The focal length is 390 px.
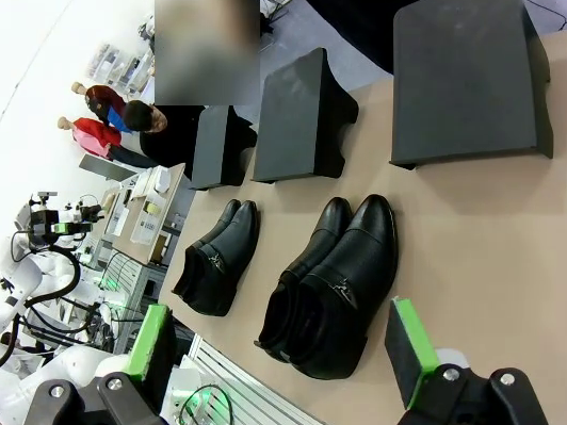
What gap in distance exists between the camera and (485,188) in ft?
1.46

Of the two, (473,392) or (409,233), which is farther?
(409,233)

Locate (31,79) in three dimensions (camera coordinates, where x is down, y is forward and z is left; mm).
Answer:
(-1687, 3966, 3181)

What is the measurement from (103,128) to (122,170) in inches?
103.81

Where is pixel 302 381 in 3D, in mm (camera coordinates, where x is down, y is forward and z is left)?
(265, 568, -31)

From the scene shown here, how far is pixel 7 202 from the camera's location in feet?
12.98

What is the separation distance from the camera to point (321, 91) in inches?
26.23

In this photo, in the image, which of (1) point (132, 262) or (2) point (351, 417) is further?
(1) point (132, 262)

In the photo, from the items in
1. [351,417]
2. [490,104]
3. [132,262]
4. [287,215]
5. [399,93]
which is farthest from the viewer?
[132,262]

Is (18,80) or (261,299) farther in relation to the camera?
(18,80)

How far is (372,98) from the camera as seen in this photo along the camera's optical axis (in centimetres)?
69.9

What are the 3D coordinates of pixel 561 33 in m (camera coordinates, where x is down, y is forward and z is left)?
(-0.243, 0.394, -0.387)

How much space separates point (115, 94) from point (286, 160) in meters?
4.62

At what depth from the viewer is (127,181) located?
2881mm

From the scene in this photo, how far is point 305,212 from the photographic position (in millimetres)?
736

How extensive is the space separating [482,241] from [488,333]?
0.366 ft

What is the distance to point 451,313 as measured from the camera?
421 millimetres

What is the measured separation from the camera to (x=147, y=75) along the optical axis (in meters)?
4.99

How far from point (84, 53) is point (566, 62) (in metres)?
5.37

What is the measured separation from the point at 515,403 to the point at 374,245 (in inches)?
17.38

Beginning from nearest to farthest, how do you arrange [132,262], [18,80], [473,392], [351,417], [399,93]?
[473,392], [351,417], [399,93], [132,262], [18,80]

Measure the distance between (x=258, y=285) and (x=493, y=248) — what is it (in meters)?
0.48

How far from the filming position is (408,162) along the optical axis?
19.52 inches
